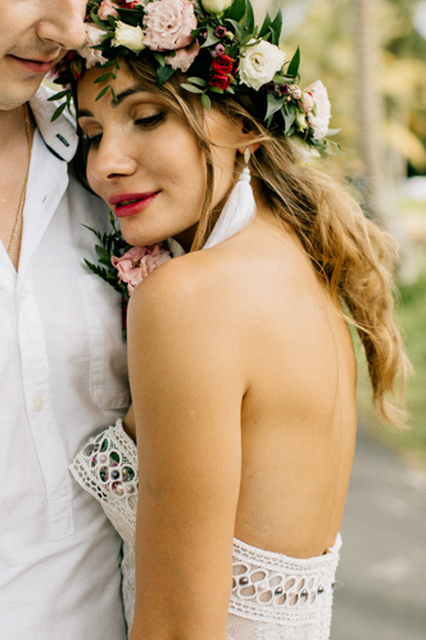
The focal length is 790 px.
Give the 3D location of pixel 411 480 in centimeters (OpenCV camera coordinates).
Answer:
(160, 128, 677)

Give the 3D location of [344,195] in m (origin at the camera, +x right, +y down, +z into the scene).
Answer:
(0.34, -0.32, 2.05)

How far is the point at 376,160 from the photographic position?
38.3 feet

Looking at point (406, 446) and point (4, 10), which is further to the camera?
point (406, 446)

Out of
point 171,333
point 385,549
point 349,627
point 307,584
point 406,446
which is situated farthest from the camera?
point 406,446

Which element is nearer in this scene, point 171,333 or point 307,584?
point 171,333

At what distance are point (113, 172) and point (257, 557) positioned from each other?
0.92 meters

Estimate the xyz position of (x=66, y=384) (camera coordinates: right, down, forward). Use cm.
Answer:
(-34, 15, 185)

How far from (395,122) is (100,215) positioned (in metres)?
29.6

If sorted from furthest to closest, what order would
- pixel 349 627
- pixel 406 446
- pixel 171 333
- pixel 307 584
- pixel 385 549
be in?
1. pixel 406 446
2. pixel 385 549
3. pixel 349 627
4. pixel 307 584
5. pixel 171 333

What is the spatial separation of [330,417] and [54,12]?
1.08m

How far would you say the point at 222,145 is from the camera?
195 centimetres

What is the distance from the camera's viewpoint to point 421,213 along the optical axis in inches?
1208

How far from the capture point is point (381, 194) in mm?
11409

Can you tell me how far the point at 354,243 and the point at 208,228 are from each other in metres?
0.40

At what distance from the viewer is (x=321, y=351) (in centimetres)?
175

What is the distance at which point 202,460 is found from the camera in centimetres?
152

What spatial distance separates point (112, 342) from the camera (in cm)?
194

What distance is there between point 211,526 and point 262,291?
470mm

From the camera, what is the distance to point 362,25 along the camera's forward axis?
36.0 feet

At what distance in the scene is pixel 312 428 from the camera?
1752 mm

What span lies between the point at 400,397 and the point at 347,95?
25.6 meters
